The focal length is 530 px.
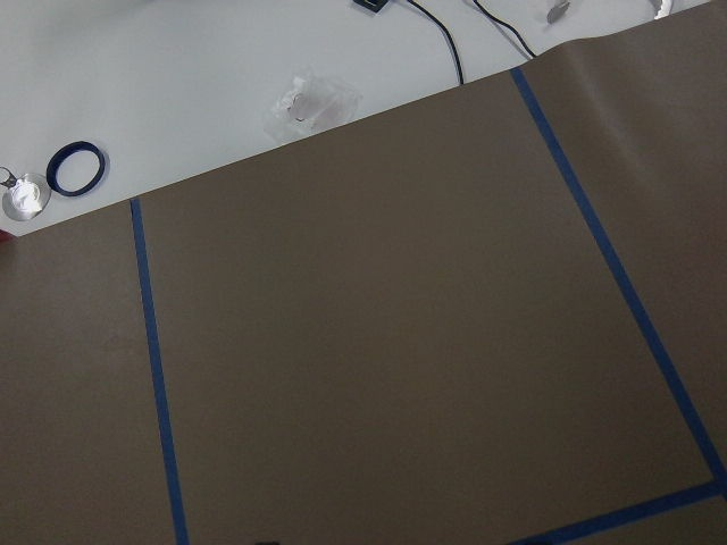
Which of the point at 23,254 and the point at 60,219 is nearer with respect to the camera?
the point at 23,254

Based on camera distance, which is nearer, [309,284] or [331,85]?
[309,284]

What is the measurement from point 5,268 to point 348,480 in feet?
1.35

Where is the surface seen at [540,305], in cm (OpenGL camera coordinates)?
(14.6, -2.6, -43.7)

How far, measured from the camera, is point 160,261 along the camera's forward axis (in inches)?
20.11

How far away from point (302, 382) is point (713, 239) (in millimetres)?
361

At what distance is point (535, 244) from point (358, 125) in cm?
20.8

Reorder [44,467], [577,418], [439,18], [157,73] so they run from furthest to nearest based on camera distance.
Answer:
[157,73] > [439,18] > [44,467] > [577,418]

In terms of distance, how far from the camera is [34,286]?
525 millimetres

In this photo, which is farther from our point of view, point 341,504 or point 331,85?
point 331,85

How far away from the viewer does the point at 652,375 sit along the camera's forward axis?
40.6cm

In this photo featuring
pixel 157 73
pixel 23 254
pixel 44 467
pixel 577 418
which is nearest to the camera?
pixel 577 418

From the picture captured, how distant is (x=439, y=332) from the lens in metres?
0.44

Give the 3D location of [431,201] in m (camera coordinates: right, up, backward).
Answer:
(0.062, 0.067, -0.484)

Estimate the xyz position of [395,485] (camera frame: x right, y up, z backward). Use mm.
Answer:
(25, -164, -409)

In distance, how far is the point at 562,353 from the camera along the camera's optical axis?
16.61 inches

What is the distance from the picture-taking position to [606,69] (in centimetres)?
49.9

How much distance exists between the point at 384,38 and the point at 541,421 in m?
0.52

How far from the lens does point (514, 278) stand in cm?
44.8

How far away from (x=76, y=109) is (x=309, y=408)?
586 millimetres

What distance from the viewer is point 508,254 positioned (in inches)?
17.95

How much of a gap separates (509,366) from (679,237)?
0.18 metres

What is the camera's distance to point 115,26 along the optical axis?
2.573 ft
